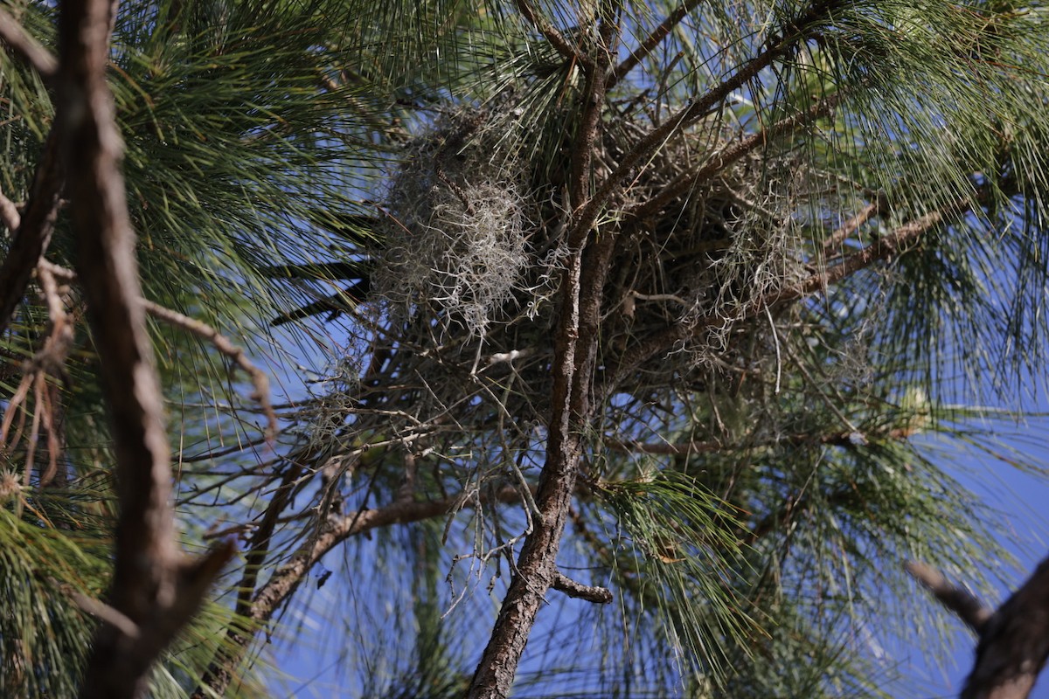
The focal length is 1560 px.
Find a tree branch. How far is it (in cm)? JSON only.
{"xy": [791, 293], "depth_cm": 192.4}
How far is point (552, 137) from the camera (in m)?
1.928
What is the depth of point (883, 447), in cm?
229.9
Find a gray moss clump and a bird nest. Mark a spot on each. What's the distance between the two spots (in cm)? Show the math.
Gray moss clump: pixel (453, 229), depth ≈ 187.6 cm
Bird nest: pixel (516, 262), depth ≈ 183.1 cm
Gap in the image plane ≈ 8.7 cm
Depth gap = 187.6 - 183.1 = 4.5 cm
Straight-line distance = √(gap in the image plane² + depth gap²) = √(8.7² + 4.5²) = 9.8 cm
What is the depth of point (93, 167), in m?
1.061
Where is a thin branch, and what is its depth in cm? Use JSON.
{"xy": [745, 446], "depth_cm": 216.4}
